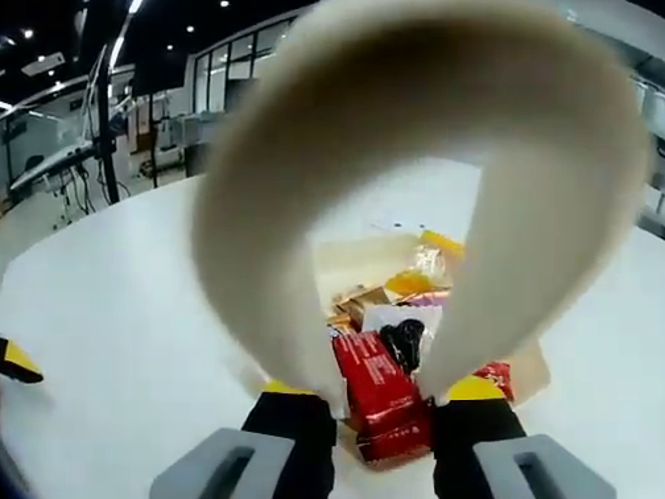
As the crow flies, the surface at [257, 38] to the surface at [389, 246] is 506.6 cm.
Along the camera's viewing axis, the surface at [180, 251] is 30.2 cm out.
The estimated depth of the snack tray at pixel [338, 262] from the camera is 25.8 cm.
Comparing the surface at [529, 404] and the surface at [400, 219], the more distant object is the surface at [400, 219].
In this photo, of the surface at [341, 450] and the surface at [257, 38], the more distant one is the surface at [257, 38].
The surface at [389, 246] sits 27.0 cm from the camera.
